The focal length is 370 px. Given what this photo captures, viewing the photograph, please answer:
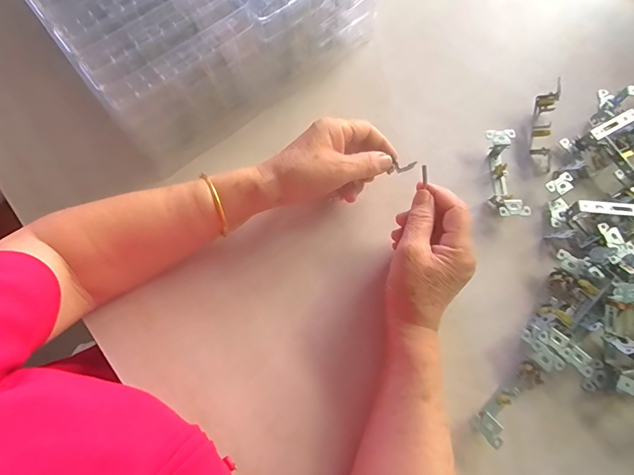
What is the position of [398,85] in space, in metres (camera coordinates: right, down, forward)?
(0.107, -0.199, 0.486)

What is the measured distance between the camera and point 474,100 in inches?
18.90

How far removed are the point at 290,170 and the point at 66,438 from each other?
0.828 ft

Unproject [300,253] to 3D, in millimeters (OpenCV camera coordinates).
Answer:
(-19, 18, 417)

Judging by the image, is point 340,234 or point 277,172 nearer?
point 277,172

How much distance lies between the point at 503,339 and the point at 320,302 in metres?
0.193

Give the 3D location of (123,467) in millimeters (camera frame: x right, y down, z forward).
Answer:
(-114, 136, 219)

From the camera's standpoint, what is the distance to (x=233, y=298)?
408mm

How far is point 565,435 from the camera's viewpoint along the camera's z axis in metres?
0.356

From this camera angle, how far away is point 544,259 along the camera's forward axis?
40.9cm

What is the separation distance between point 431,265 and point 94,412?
0.904ft

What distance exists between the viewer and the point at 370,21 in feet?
1.632

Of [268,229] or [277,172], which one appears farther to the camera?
[268,229]

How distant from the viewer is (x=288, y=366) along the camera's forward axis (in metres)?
0.382

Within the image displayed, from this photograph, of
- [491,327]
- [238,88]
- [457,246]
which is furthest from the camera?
[238,88]

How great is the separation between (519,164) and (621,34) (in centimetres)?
26.3

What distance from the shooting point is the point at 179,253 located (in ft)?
1.231

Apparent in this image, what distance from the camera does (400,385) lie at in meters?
0.323

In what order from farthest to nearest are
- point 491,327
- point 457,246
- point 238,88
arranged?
1. point 238,88
2. point 491,327
3. point 457,246

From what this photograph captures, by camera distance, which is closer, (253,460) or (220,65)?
(253,460)

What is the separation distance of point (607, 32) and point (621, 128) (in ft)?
0.579

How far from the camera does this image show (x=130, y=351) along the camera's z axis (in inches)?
15.45

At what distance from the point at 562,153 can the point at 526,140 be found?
1.75 inches
